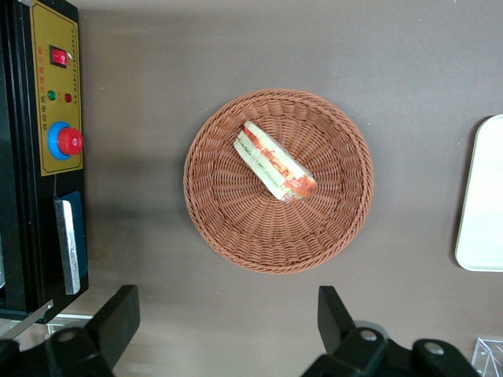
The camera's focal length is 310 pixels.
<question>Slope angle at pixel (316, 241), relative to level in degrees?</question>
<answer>Around 57°.</answer>
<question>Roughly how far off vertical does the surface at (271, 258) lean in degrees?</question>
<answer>Around 34°.</answer>
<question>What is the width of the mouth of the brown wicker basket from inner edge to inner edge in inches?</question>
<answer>Around 10.8 inches.</answer>
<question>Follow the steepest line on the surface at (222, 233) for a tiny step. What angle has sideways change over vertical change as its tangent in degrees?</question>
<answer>Around 32°.</answer>
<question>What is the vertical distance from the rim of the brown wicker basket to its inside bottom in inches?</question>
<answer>Around 1.7 inches.</answer>
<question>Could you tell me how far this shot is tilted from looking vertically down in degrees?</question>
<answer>Around 14°.</answer>
